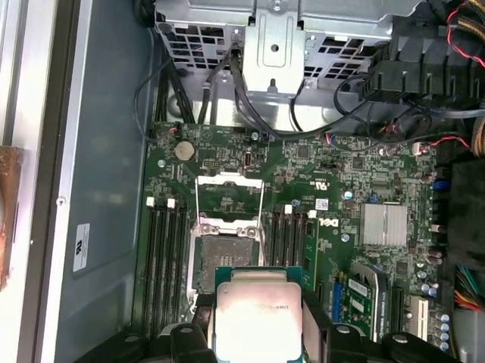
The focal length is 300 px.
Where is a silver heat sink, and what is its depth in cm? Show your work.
Position in the image: (383, 223)
Endpoints: (361, 224), (406, 226)
Size in pixels = √((406 - 361)² + (226 - 224)²) = 45 px
Physical size ≈ 4.6 cm
Depth = focal length · physical size / size in pixels = 300 · 4.6 / 45 = 30.7 cm
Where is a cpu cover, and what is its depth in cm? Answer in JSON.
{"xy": [229, 193], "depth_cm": 31.0}
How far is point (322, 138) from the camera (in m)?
0.316
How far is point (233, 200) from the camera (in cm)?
31.0
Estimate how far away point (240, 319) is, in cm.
14.5
